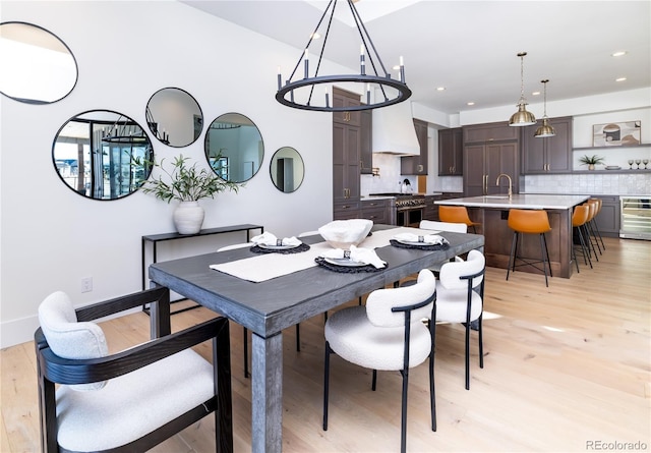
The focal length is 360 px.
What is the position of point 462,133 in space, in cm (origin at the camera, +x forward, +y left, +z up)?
(803, -309, 209)

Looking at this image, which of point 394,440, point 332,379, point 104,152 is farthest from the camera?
point 104,152

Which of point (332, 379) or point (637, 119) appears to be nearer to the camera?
point (332, 379)

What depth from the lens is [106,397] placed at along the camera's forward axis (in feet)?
3.72

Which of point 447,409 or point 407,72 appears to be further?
point 407,72

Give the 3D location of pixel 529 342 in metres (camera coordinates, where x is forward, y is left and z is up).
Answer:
(2.50, -1.43, -0.81)

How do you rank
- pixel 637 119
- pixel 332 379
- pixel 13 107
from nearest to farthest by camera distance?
pixel 332 379 < pixel 13 107 < pixel 637 119

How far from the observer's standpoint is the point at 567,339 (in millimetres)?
2539

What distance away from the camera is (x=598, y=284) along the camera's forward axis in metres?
3.83

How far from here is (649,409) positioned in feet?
5.73

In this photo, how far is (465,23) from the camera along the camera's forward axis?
12.1 ft

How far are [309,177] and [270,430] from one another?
3665mm

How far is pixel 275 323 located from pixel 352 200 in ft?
13.7

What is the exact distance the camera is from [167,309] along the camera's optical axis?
5.46 ft

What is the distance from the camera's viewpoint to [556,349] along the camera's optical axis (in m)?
2.39

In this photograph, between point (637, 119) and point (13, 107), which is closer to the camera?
point (13, 107)

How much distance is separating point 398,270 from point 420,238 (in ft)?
1.80

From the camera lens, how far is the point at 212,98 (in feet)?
11.6

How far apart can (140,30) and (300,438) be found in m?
3.31

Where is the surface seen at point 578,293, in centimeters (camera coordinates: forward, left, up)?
(354, -252, -67)

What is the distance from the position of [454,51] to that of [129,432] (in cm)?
493

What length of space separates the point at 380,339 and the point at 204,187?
2375 millimetres

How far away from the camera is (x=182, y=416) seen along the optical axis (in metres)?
1.16
